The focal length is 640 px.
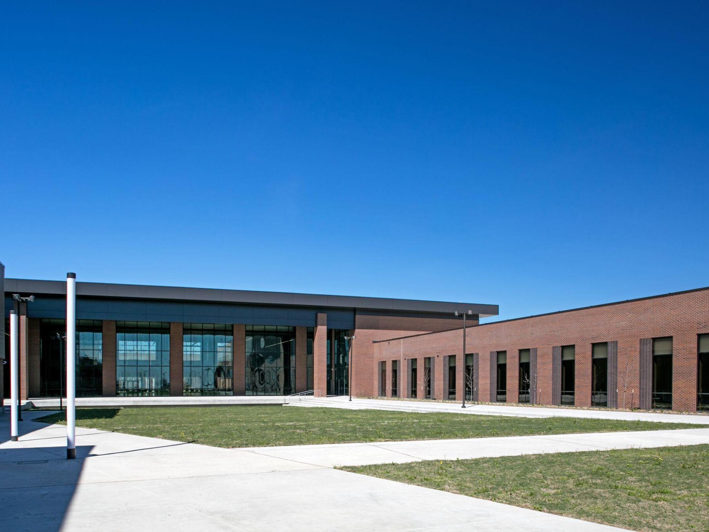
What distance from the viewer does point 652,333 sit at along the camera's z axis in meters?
36.2

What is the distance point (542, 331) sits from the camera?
4544 centimetres

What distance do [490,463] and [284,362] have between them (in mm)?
62234

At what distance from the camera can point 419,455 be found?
14126 millimetres

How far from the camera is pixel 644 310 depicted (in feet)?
121

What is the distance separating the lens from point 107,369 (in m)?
65.3

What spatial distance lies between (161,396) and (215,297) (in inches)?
467

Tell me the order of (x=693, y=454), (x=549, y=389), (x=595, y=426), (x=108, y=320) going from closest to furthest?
(x=693, y=454), (x=595, y=426), (x=549, y=389), (x=108, y=320)

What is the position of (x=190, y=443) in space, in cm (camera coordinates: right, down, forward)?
(-436, 470, 1693)

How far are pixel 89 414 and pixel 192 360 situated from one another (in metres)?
34.2

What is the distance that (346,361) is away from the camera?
74812mm

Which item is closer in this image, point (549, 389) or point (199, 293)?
point (549, 389)

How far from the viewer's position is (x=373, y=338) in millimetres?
72951

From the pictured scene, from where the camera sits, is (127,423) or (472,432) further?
(127,423)

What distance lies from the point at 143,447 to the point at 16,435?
5271 millimetres

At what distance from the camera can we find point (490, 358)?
5170 centimetres

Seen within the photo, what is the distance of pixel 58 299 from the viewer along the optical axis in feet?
203

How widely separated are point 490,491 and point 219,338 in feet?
210

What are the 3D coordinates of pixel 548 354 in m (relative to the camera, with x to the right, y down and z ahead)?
(13.33, 6.11, 44.70)

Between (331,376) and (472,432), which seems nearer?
(472,432)

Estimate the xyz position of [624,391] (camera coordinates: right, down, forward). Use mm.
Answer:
(15611, 7260, 37657)

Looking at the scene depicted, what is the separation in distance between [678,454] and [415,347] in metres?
49.7

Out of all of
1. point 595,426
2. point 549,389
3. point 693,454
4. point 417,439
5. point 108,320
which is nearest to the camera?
point 693,454
